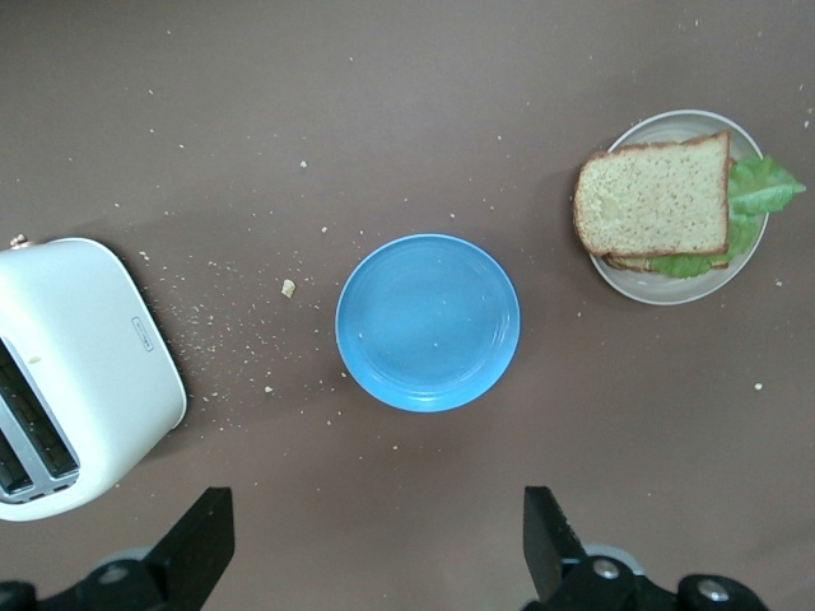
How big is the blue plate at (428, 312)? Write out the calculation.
Actual size ≈ 19.6 cm
Opposite edges: (336, 323), (518, 323)
Apparent size = 518 - 336 = 182 px
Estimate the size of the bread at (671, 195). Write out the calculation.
Actual size ≈ 14.3 cm
Opposite edges: (573, 201), (726, 192)
Apparent size = √((726 - 573)² + (201 - 192)²) = 153 px
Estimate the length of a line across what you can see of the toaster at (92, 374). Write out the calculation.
Actual size ≈ 24.7 cm
Opposite edges: (92, 241), (92, 498)
Apparent size = 498 - 241 = 257 px
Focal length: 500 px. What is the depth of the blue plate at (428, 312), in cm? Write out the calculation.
Depth = focal length × actual size / apparent size = 500 × 19.6 / 182 = 53.8 cm
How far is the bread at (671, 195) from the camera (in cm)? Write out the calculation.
Depth = focal length × actual size / apparent size = 500 × 14.3 / 153 = 46.7 cm
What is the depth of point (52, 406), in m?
0.390
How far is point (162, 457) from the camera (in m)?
0.580
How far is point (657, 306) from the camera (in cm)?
55.6
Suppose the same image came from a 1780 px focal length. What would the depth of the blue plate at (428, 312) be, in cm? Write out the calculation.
Depth = focal length × actual size / apparent size = 1780 × 19.6 / 182 = 191.7 cm
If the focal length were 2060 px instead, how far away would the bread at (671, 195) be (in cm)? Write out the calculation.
Depth = focal length × actual size / apparent size = 2060 × 14.3 / 153 = 192.5 cm
